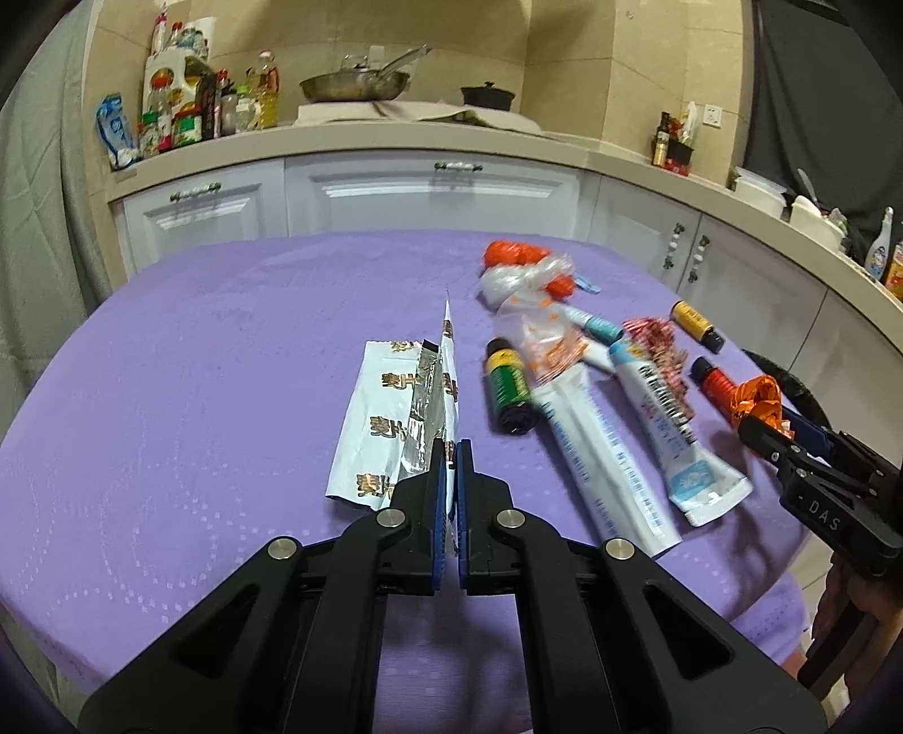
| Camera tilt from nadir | 52° |
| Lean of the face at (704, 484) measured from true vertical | 51° |
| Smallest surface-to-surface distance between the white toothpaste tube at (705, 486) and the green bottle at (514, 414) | 61 mm |
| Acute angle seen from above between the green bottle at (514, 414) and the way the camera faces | 10° |
